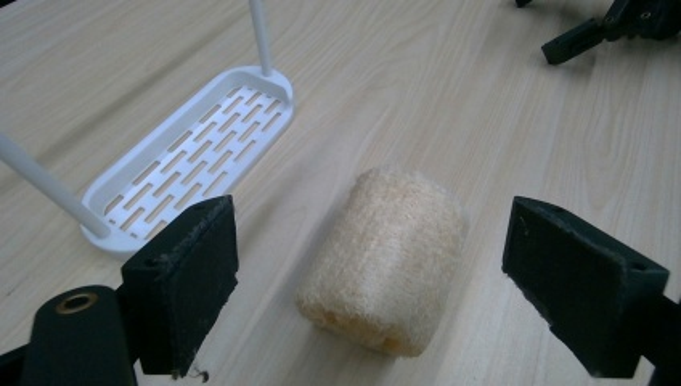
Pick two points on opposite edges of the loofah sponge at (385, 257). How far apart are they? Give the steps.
Real span ≈ 5.8 cm
Edges: (329, 233), (449, 285)
Apparent span = √((449 − 329)² + (285 − 233)²) = 131 px
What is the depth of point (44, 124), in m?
0.25
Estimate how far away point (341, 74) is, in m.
0.29
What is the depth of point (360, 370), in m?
0.17
